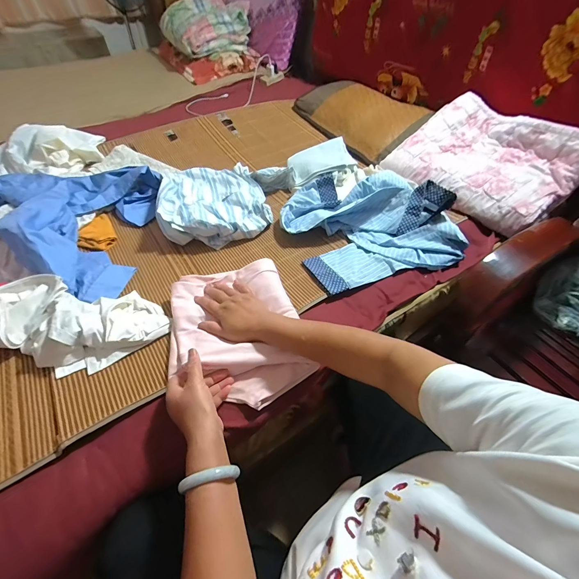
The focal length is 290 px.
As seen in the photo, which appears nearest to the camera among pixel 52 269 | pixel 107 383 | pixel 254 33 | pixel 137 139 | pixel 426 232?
pixel 107 383

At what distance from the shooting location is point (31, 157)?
90.2 centimetres

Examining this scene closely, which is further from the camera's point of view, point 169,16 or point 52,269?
point 169,16

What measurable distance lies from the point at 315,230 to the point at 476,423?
589 mm

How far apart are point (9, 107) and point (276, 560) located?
204.6cm

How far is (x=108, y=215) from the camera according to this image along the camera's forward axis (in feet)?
2.61

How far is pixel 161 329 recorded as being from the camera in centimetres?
55.3

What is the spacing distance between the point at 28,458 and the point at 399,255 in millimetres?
753

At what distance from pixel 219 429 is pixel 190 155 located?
960mm

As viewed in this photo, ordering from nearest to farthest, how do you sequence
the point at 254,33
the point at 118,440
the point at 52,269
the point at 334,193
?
1. the point at 118,440
2. the point at 52,269
3. the point at 334,193
4. the point at 254,33

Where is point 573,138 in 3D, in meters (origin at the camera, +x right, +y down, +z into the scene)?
(0.710, -0.378, 0.735)

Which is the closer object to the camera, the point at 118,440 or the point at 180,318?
the point at 118,440

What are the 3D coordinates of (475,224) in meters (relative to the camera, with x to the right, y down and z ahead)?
(0.497, -0.174, 0.787)

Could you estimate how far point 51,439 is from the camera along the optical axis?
0.43 meters

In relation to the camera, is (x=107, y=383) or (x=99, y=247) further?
(x=99, y=247)

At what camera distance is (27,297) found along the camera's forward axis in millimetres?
542

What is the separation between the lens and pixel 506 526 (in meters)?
0.21

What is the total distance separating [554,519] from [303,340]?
1.059ft

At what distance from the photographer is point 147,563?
36.9 centimetres

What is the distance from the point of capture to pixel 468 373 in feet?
1.05

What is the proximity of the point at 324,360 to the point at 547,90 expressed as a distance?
995mm

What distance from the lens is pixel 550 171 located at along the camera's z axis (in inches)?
30.81

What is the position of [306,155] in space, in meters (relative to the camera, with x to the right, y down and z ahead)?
(0.055, -0.423, 0.926)
